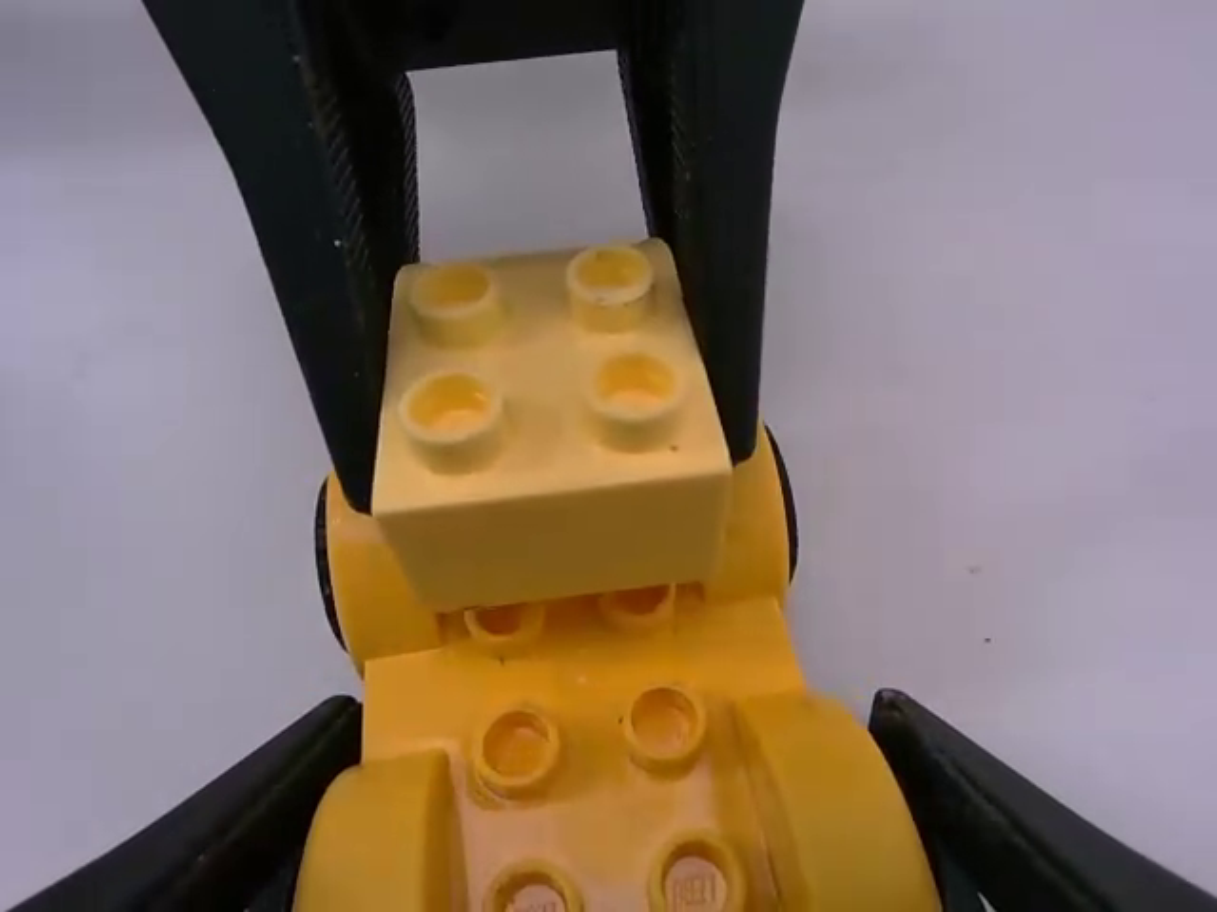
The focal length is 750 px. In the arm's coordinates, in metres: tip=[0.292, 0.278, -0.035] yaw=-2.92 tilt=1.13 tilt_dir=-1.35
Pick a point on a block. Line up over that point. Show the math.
Block: pixel (550, 413)
Where the gripper would land: (616, 738)
Offset right in the image ≈ -0.006 m
Offset up in the image ≈ 0.017 m
Image right, in the arm's axes = (cos(yaw), sin(yaw)) = (cos(-2.92), sin(-2.92)) = (-0.976, -0.220)
Image up, in the arm's axes = (-sin(yaw), cos(yaw)) = (0.220, -0.976)
Move = offset right · image right + offset up · image up = -0.006 · (-0.976, -0.220) + 0.017 · (0.220, -0.976) = (0.010, -0.015) m
Target = tip + move = (0.292, 0.278) + (0.010, -0.015) = (0.302, 0.263) m
Distance to move = √(0.010² + (-0.015)²) = 0.018 m
Lined up before the move (within 0.02 m)? 0.018 < 0.02, so yes
